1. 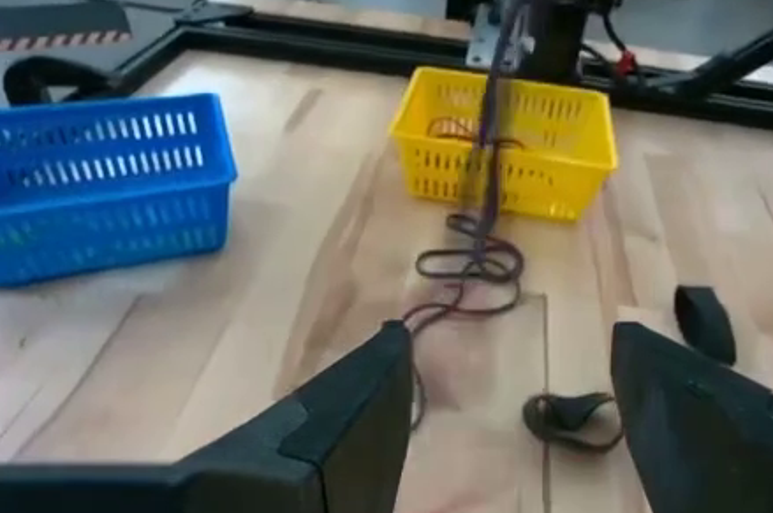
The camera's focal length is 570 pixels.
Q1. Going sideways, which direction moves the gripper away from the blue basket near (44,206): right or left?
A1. right

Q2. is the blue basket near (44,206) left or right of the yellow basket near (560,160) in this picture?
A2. left

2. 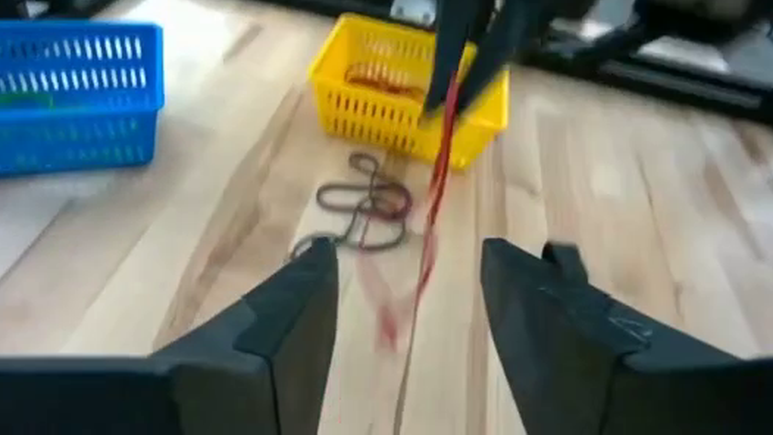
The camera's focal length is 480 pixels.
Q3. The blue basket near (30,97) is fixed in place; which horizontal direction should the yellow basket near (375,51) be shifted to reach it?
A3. left

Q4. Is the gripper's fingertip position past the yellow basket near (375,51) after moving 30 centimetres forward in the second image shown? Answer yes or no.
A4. no

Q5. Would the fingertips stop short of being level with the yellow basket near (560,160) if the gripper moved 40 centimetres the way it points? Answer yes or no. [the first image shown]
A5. no

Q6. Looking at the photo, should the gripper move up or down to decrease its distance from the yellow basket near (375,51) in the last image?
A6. up

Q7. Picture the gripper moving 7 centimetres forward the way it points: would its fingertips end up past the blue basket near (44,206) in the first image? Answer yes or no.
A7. no

